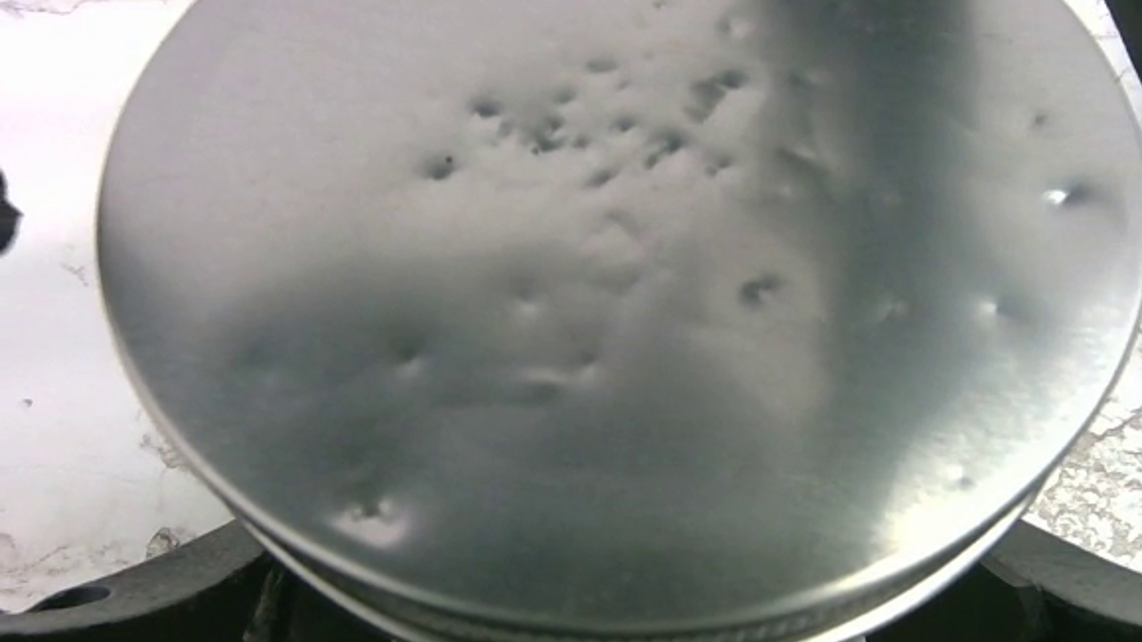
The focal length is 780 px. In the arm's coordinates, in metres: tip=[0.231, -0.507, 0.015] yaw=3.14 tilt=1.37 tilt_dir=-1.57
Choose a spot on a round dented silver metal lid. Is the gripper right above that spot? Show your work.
Round dented silver metal lid: pixel (607, 259)
Spot straight below the gripper: (635, 453)
Offset right in the image: about 0.001 m
Offset up in the image: about -0.019 m, after correcting for the viewing angle (in raw pixels, the point is above the landing spot)
Image right, in the arm's axes = (cos(yaw), sin(yaw)) = (cos(3.14), sin(3.14)) = (-1.000, 0.002)
Image up, in the arm's axes = (-sin(yaw), cos(yaw)) = (-0.002, -1.000)
Move = offset right * image right + offset up * image up = 0.001 * (-1.000, 0.002) + (-0.019) * (-0.002, -1.000) = (-0.001, 0.019) m
New position = tip + move = (0.231, -0.507) + (-0.001, 0.019) = (0.230, -0.488) m
Length of the move = sqrt((-0.001)^2 + 0.019^2) = 0.019 m
Lined up (within 0.02 m)? 0.019 < 0.02, so yes
